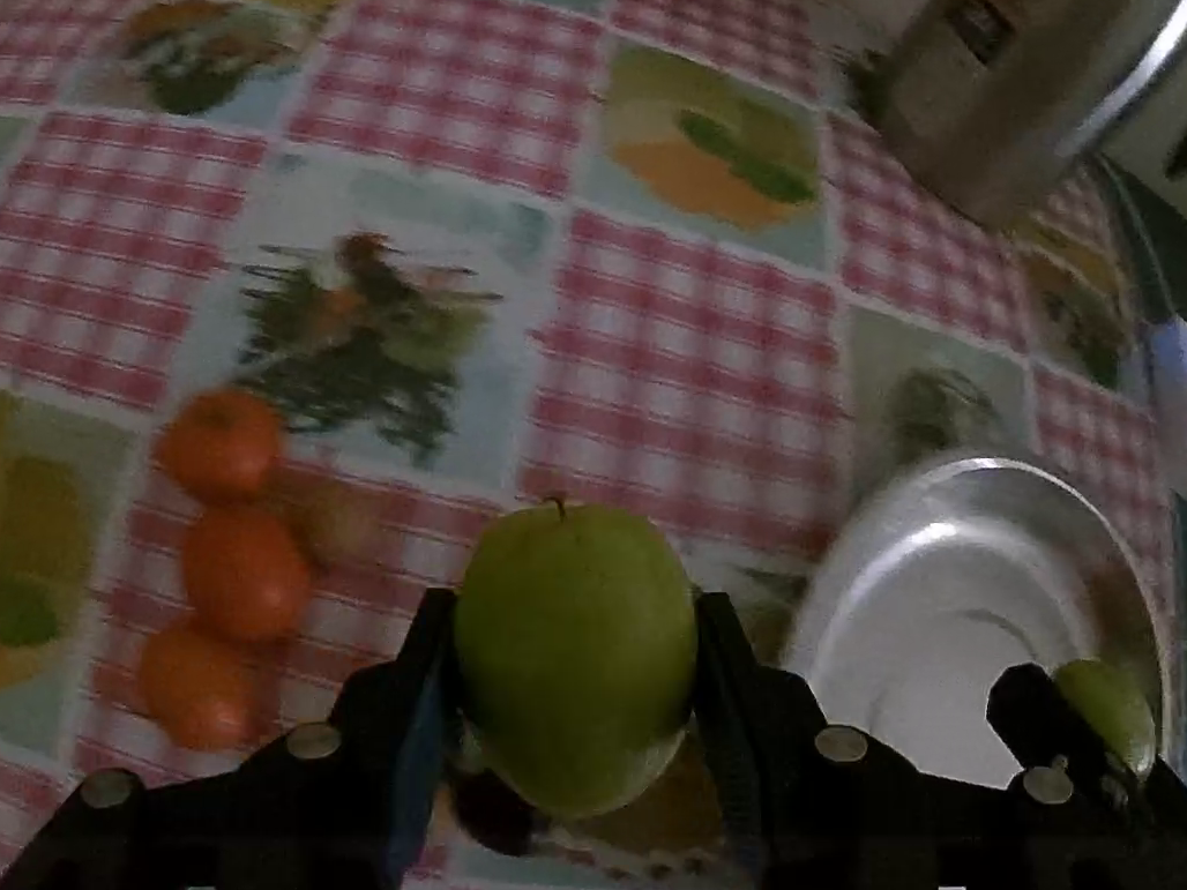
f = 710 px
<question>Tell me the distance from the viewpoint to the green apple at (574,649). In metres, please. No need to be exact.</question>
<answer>I'd say 0.09 m.</answer>
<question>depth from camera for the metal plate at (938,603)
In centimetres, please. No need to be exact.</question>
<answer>It's roughly 25 cm from the lens.</answer>
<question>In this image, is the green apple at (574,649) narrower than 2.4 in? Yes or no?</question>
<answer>yes</answer>
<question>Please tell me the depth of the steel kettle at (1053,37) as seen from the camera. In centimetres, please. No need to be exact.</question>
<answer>The steel kettle at (1053,37) sits about 24 cm away.</answer>
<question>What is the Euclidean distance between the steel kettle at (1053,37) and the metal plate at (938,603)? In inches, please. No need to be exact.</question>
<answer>11 in</answer>
